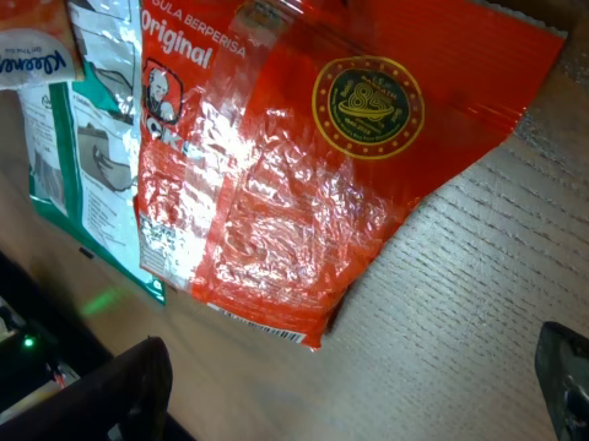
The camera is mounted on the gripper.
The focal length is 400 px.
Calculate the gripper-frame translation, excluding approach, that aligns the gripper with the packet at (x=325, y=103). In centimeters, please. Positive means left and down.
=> [+0.4, -5.6]
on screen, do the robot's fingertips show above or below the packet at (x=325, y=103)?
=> below
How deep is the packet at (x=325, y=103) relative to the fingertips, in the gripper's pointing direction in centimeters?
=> 3.4
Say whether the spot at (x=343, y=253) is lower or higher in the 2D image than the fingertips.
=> higher
